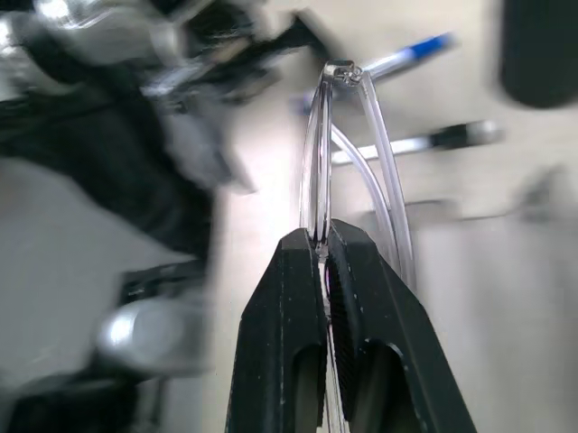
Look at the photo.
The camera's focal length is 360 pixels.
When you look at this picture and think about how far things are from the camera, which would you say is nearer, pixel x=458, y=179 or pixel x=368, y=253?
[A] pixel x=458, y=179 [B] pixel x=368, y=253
[B]

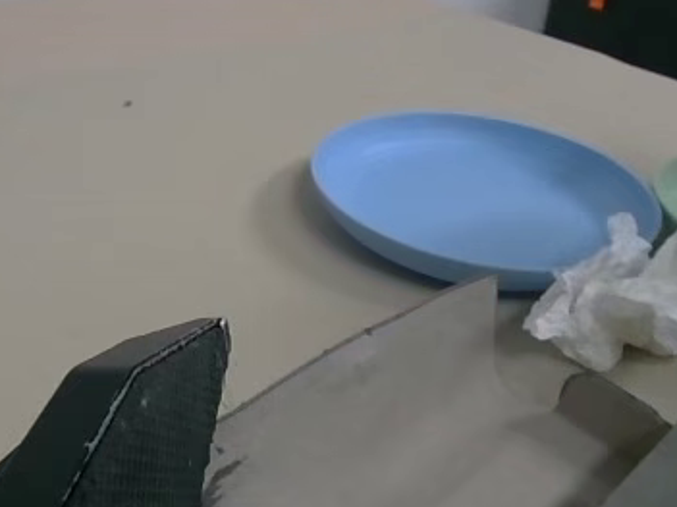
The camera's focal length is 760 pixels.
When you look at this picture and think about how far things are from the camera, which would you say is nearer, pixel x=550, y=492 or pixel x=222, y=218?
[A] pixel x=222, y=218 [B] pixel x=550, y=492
[B]

